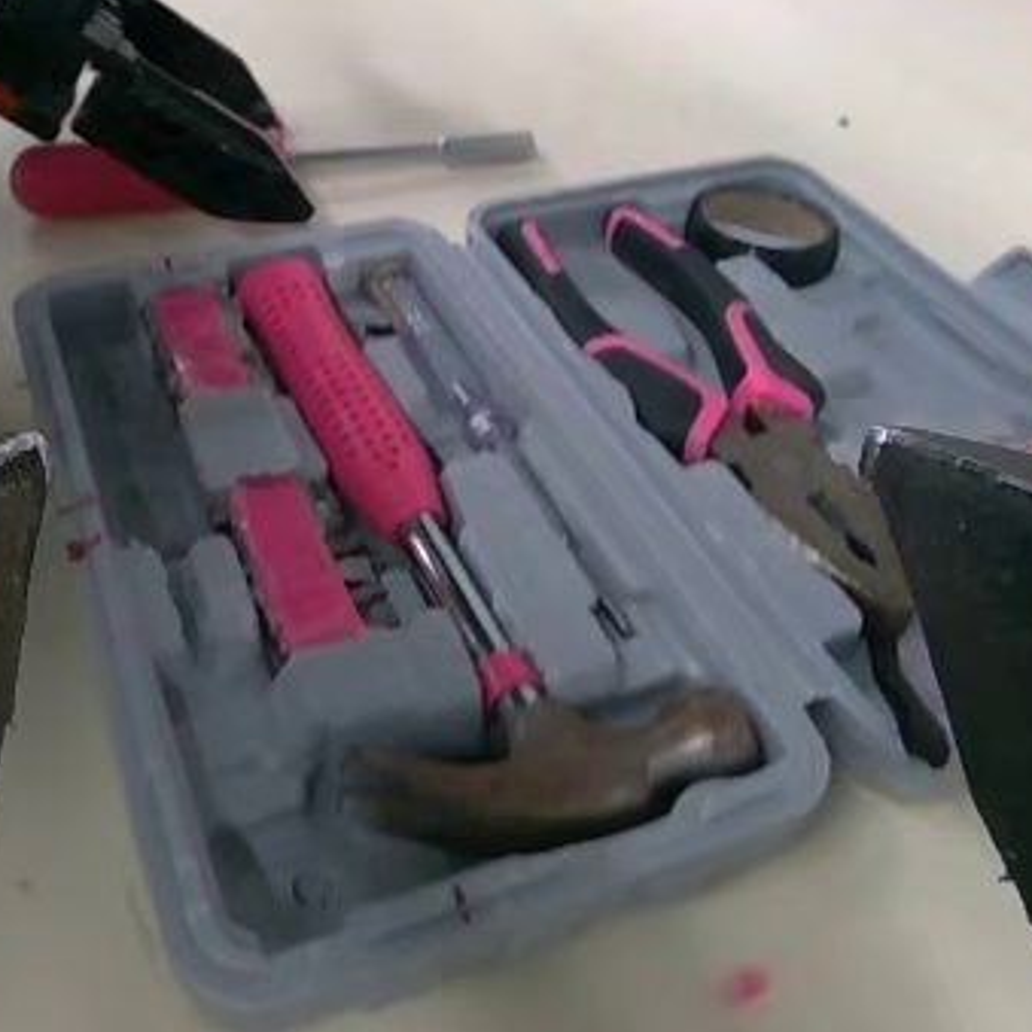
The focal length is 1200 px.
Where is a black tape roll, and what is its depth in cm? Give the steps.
Location: (741, 217)
Endpoints: (691, 205), (835, 254)
Size in pixels = sqrt((835 - 691)^2 + (254 - 205)^2) = 152 px
Real size: about 4.3 cm
Distance = focal length * real size / size in pixels = 1200 * 4.3 / 152 = 33.9 cm
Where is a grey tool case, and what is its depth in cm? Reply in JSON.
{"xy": [299, 914], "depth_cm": 20.0}
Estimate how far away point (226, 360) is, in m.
0.293
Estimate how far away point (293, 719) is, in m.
0.220
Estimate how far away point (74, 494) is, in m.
0.253
